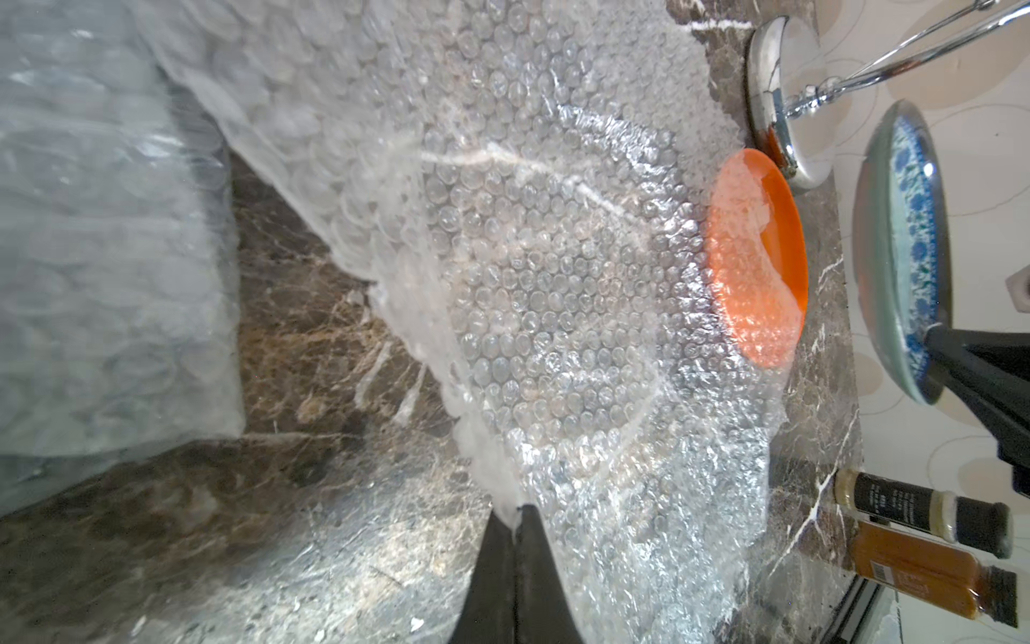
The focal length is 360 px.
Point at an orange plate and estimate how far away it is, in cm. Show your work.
Position in the image: (756, 238)
Endpoints: (743, 150), (771, 367)
Size in pixels = √((771 − 743)² + (367 − 150)²) = 219 px
True size ≈ 14.7 cm
Distance = focal length × true size ÷ size in pixels = 360 × 14.7 ÷ 219 = 24.2 cm
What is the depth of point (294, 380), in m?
0.116
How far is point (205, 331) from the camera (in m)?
0.086
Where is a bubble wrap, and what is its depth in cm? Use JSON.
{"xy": [495, 146], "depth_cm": 16.3}
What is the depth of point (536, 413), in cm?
16.7
